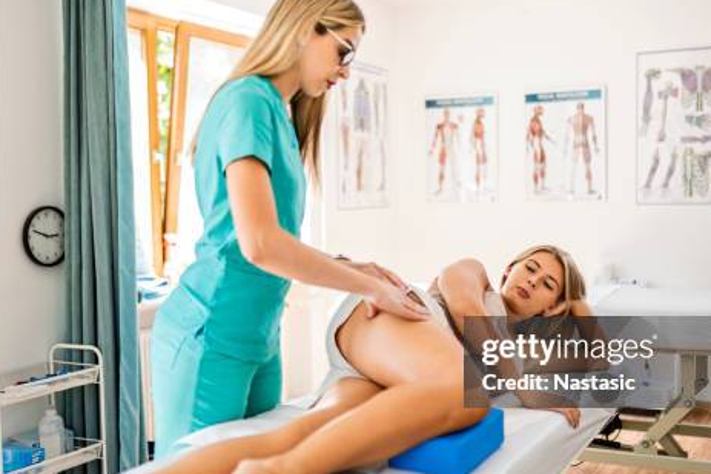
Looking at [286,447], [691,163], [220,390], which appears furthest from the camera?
[691,163]

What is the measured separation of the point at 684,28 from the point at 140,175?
9.15 feet

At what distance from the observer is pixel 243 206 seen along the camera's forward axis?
56.9 inches

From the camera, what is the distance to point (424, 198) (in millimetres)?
5146

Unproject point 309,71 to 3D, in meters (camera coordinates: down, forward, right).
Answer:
(-0.31, 1.62, -0.09)

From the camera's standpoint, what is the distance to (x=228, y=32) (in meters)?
4.11

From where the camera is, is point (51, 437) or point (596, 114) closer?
point (51, 437)

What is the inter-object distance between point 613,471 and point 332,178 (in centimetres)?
204

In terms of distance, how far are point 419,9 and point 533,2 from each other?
27.1 inches

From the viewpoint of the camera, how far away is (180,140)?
3829 millimetres

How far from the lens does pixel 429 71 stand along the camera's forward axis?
16.7ft

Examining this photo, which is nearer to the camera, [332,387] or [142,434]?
[332,387]

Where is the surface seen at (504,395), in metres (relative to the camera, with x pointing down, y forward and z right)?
(0.37, 2.00, 0.35)

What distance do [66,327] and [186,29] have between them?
1.53 meters

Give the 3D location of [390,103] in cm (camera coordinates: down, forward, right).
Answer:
(-79, 515, 21)

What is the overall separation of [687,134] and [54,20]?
122 inches

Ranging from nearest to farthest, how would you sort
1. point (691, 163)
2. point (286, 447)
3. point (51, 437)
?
point (286, 447), point (51, 437), point (691, 163)

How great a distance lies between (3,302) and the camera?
2699 mm

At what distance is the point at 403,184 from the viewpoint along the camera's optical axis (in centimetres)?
521

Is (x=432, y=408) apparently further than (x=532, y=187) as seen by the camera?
No

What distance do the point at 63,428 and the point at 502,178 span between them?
2945 mm

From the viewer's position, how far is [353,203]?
4.75 metres

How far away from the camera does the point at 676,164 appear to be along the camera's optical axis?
445cm
